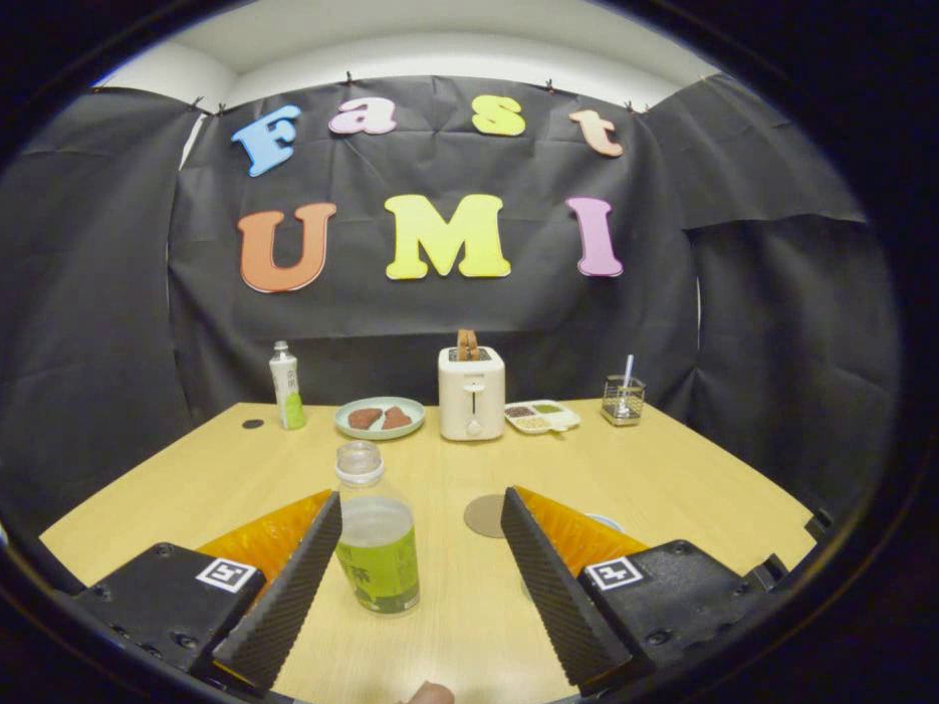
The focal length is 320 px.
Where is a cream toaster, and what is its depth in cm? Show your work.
Position in the image: (471, 378)
Endpoints: (439, 394), (504, 393)
Size in pixels = sqrt((504 - 439)**2 + (394 - 393)**2) = 65 px
Actual size ~ 11.7 cm
Depth = focal length * actual size / size in pixels = 320 * 11.7 / 65 = 57.6 cm
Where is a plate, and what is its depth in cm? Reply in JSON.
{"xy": [382, 403], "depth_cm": 77.9}
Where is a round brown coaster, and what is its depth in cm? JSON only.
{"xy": [484, 508], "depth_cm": 36.6}
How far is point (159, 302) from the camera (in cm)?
70.7
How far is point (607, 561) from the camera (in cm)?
6.7
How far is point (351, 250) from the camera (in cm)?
82.8
